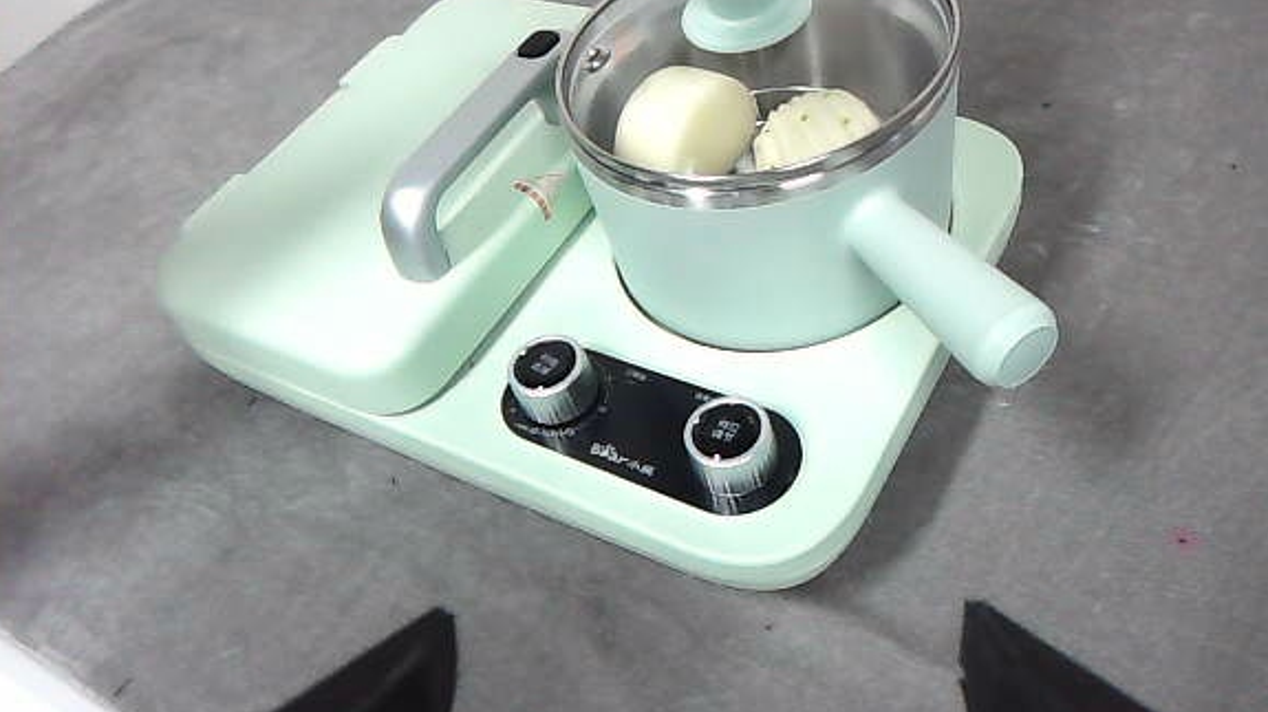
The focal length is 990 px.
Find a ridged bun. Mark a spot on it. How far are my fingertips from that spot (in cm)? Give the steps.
Where the fingertips would meet: at (711, 639), depth ≈ 12.3 cm
Ridged bun: at (819, 126), depth ≈ 38.8 cm
Ahead = object depth - fingertip depth = 38.8 - 12.3 = 26.5 cm
Right of the fingertips ≈ 4.4 cm
Down from the fingertips ≈ -13.7 cm
Total distance = √(ahead² + right² + down²) = √(26.5² + 4.4² + (-13.7)²) = 30.2 cm
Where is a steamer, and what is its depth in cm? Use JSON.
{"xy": [753, 261], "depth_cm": 36.9}
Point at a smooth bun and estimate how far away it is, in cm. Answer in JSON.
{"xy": [682, 120], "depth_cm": 40.5}
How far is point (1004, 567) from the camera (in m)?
0.394
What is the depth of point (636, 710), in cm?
38.5
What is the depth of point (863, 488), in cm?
36.4
